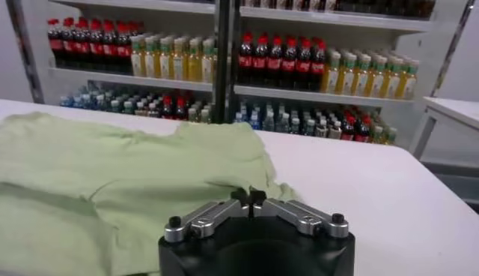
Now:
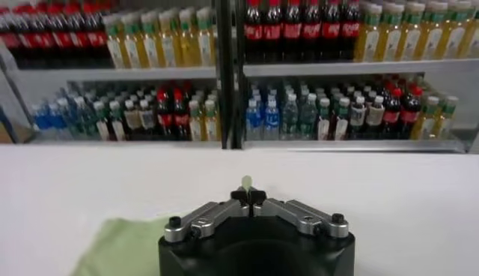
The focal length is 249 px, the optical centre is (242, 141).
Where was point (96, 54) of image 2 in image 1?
[120, 63]
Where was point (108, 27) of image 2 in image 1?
[134, 44]
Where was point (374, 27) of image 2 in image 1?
[335, 68]
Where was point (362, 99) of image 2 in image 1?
[324, 122]
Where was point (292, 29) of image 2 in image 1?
[273, 62]
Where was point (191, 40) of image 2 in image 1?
[197, 61]
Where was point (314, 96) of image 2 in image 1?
[287, 115]
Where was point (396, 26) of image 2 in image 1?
[351, 70]
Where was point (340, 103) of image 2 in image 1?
[307, 123]
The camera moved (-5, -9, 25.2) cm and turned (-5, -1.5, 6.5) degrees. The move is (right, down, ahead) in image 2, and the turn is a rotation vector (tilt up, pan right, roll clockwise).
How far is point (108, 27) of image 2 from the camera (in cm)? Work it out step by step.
In image 1: (134, 44)
Lens distortion: small
Corrected for the turn = (134, 44) rotated by (5, 1.5, -6.5) degrees = (126, 32)
Shift in x = 126 - 108 = 18 px
Pixels from centre = 126 - 242 = -116 px
Depth = (focal length * move right - pixels from centre * move ahead) / shift = (249 * (-5) - (-116) * 25.2) / 18 = (-1245 - (-2923.2)) / 18 = 1678.2 / 18 = 93.2 cm
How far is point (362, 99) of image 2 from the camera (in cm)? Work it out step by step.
In image 1: (324, 122)
Lens distortion: small
Corrected for the turn = (324, 122) rotated by (5, 1.5, -6.5) degrees = (328, 90)
Shift in x = 328 - 362 = -34 px
Pixels from centre = 328 - 242 = 86 px
Depth = (focal length * move right - pixels from centre * move ahead) / shift = (249 * (-5) - 86 * 25.2) / (-34) = (-1245 - 2167.2) / (-34) = -3412.2 / (-34) = 100.4 cm
